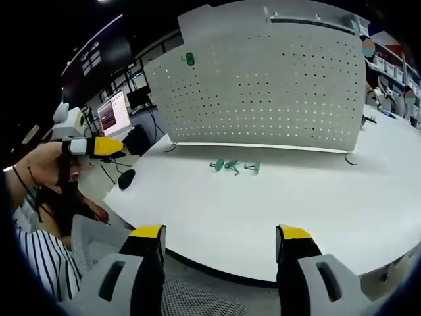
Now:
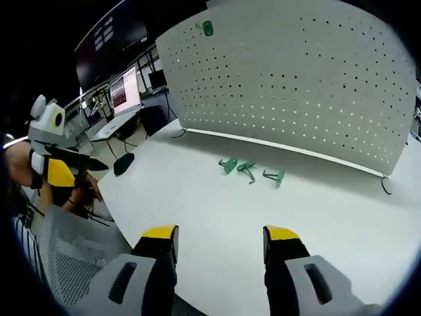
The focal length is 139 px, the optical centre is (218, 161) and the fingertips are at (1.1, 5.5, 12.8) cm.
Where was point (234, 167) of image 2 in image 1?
[222, 166]
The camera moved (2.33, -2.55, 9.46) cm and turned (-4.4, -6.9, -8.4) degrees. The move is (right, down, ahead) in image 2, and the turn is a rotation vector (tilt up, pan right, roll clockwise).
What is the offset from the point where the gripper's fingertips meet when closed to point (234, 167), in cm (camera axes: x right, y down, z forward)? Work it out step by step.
In image 1: (222, 166)
Lens distortion: small
Corrected for the turn = (222, 166) rotated by (4.4, 6.9, 8.4) degrees = (239, 157)
Parallax in y = 157 - 167 = -10 px
Pixels from centre = 157 - 161 = -4 px
Depth = (focal length · move down - pixels from centre · move ahead) / parallax = (139 · (-2.55) - (-4) · 9.46) / (-10) = (-354.45 - (-37.84)) / (-10) = -316.61 / (-10) = 31.7 cm
Right of the camera ≈ 3.5 cm
Down from the camera ≈ 1.3 cm
From the fingertips = (right, down, depth) - fingertips = (3.5, 1.3, 31.7) - (1.1, 5.5, 12.8) = (2.4, -4.2, 18.9) cm
Between the fingers? no
